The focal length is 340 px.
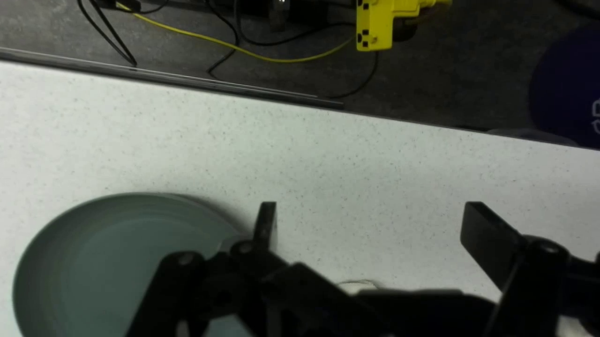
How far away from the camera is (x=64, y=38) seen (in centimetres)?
104.9

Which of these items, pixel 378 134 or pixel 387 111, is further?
pixel 387 111

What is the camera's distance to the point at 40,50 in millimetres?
1051

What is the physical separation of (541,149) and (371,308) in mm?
407

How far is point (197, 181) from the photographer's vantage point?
36.2 centimetres

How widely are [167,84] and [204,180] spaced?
104 millimetres

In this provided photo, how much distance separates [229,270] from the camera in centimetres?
11.1

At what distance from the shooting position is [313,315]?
0.08m

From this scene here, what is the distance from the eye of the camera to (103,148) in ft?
1.13

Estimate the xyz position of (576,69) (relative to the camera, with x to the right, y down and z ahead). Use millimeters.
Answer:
(851, -312, 1066)

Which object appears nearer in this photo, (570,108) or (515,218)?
(515,218)

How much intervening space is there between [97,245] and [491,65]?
1286mm

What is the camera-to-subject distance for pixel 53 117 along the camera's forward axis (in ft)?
1.09

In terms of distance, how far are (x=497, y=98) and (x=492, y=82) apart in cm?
6.0

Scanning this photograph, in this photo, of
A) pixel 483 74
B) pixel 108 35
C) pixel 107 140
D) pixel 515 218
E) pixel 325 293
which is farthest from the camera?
pixel 483 74

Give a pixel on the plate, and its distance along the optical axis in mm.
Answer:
(108,262), 371 mm

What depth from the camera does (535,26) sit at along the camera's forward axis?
1176 millimetres

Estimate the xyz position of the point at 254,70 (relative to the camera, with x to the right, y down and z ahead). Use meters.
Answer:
(-0.151, -0.321, 1.112)
